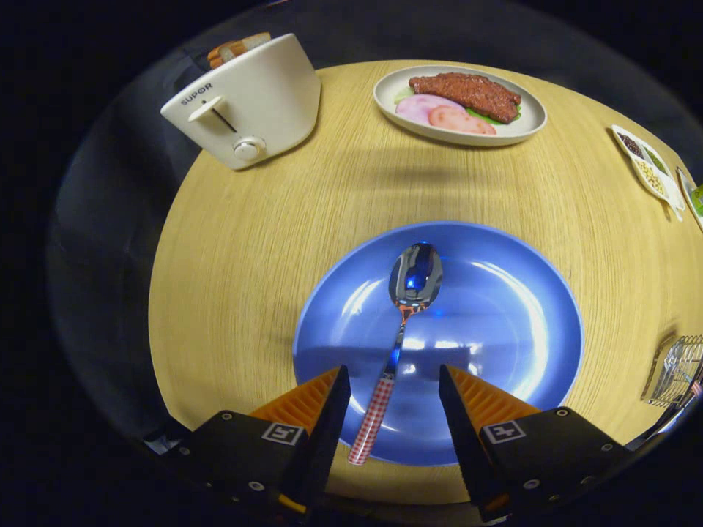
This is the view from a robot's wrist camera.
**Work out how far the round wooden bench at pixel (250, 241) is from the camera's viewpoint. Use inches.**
10 in

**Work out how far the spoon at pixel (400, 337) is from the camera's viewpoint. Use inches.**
6 in

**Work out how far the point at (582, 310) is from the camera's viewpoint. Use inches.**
5 in

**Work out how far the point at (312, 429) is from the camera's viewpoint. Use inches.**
3 in

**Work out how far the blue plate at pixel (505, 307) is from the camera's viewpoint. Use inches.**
6 in

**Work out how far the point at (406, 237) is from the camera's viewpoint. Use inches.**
6 in

